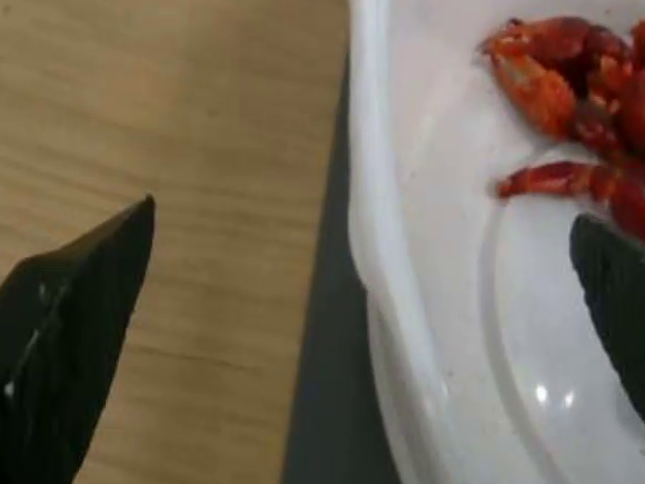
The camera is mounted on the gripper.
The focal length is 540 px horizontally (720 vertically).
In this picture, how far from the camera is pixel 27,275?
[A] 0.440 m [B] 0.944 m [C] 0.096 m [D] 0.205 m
C
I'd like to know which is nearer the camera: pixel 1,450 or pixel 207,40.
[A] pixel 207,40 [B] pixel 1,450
B
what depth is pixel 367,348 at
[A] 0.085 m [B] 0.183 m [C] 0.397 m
B
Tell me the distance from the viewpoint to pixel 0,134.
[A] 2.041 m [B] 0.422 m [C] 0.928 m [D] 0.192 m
D
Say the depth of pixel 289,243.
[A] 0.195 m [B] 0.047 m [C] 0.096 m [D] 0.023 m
A
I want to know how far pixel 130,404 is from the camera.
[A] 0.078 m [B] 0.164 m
B
